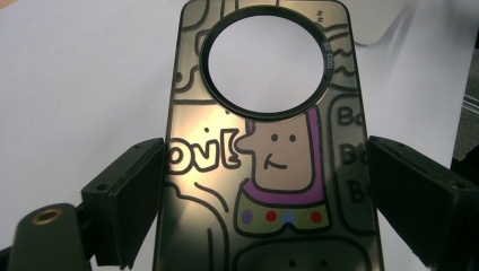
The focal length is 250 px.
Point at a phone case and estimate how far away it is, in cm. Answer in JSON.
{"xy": [267, 208], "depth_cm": 8.0}
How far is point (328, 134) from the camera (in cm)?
8.9
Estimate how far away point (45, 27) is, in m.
0.279
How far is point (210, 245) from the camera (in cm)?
7.7
